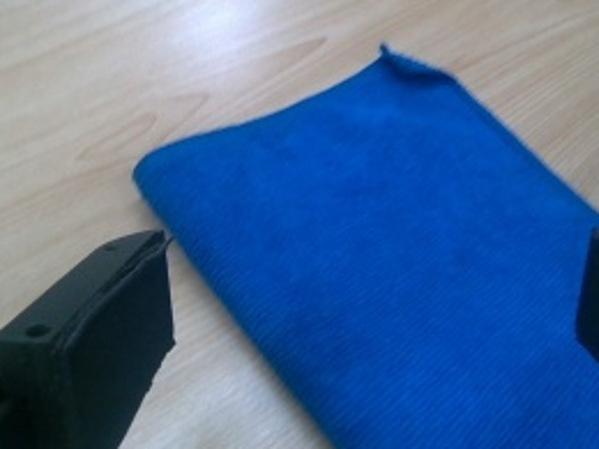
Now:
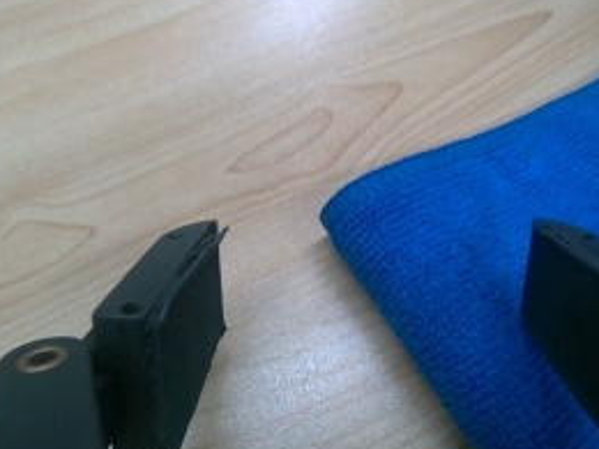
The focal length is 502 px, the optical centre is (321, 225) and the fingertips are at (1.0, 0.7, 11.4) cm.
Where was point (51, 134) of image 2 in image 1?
out of view
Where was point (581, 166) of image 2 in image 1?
[321, 139]
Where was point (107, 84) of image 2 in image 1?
out of view
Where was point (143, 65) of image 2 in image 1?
[15, 91]
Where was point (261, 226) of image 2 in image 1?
[99, 192]
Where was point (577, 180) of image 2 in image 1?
[316, 148]
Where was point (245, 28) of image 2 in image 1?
[94, 61]
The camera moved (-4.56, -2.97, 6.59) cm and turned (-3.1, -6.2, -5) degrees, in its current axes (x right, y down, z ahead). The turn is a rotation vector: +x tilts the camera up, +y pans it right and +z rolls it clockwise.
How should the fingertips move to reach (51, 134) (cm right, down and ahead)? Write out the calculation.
In image 1: out of view, so can't triangulate
Depth ~ 13.9 cm
Right of the camera = (x - centre x) * depth / focal length = (51 - 321) * 13.9 / 502 = -7.5 cm
Down from the camera = (y - centre y) * depth / focal length = (134 - 225) * 13.9 / 502 = -2.5 cm
From the fingertips = (right, down, depth) - fingertips = (-7.5, -2.5, 13.9) - (1.0, 0.7, 11.4) = (-8.5, -3.2, 2.5) cm
Between the fingers? no
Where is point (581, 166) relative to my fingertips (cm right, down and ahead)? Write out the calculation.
In image 1: (321, 139)
Lens distortion: small
Corrected for the turn = (321, 139) rotated by (3.1, 6.2, 5) degrees = (385, 113)
Parallax in x = 385 - 581 = -196 px
Pixels from centre = 385 - 321 = 64 px
Depth = (focal length * move right - pixels from centre * move ahead) / parallax = (502 * (-4.56) - 64 * 6.59) / (-196) = (-2289.12 - 421.76) / (-196) = -2710.88 / (-196) = 13.8 cm
Right of the camera = (x - centre x) * depth / focal length = (581 - 321) * 13.8 / 502 = 7.1 cm
Down from the camera = (y - centre y) * depth / focal length = (166 - 225) * 13.8 / 502 = -1.6 cm
From the fingertips = (right, down, depth) - fingertips = (7.1, -1.6, 13.8) - (1.0, 0.7, 11.4) = (6.1, -2.3, 2.4) cm
Between the fingers? no
